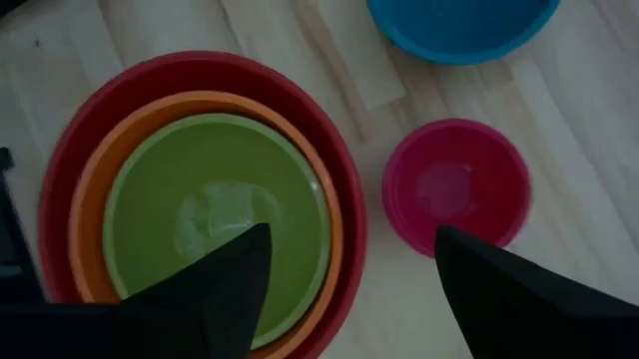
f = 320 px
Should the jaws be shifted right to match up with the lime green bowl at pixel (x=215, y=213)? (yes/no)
no
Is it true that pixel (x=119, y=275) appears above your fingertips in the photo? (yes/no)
No.
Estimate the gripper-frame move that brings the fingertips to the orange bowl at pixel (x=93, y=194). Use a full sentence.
The gripper should go 203 millimeters to the left, 50 millimeters down and 152 millimeters forward.
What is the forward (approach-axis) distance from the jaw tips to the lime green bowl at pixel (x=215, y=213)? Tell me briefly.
Estimated 184 millimeters.
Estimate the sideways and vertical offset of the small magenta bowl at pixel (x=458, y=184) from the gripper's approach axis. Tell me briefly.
Shift 119 millimeters to the right and 55 millimeters down.
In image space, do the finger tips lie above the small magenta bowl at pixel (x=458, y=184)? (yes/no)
No.
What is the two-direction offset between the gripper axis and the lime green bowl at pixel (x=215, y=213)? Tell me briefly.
Move 113 millimeters to the left and 84 millimeters down.
